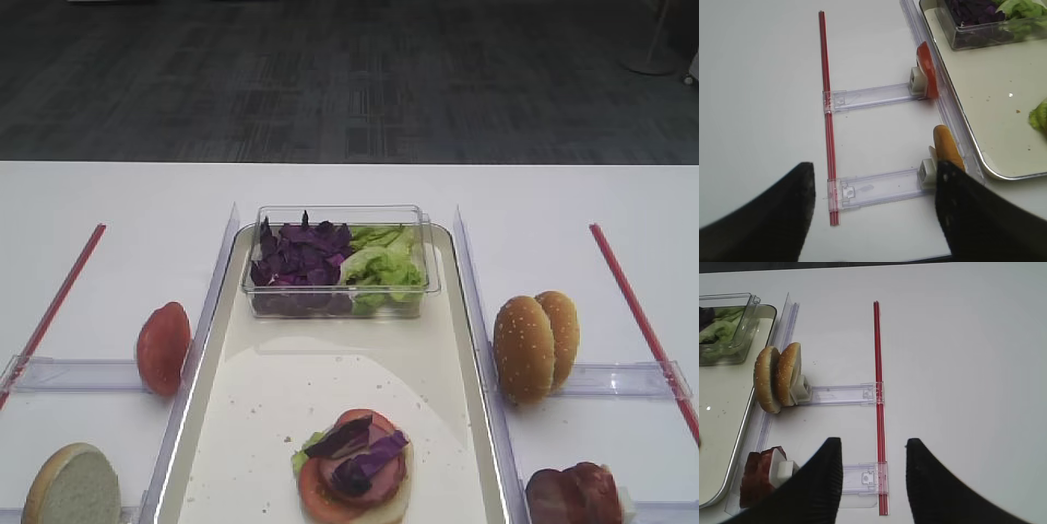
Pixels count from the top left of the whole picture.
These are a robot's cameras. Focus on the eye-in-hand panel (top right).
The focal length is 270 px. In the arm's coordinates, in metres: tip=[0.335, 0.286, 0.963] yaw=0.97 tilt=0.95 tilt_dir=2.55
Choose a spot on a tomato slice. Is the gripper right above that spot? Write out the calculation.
Tomato slice: at (927, 67)
Spot straight below the gripper: (875, 247)
Error right in the picture: about 0.072 m
Error up in the picture: about 0.208 m
Picture right, in the arm's axes = (cos(yaw), sin(yaw)) = (cos(0.97), sin(0.97)) = (0.565, 0.825)
Picture up, in the arm's axes = (-sin(yaw), cos(yaw)) = (-0.825, 0.565)
Move = error right * picture right + error up * picture up = 0.072 * (0.565, 0.825) + 0.208 * (-0.825, 0.565) = (-0.131, 0.177) m
Goal = tip + move = (0.335, 0.286) + (-0.131, 0.177) = (0.204, 0.463) m
Distance to move = sqrt((-0.131)^2 + 0.177^2) = 0.220 m
Lined up (within 0.02 m)? 0.220 >= 0.02, so no
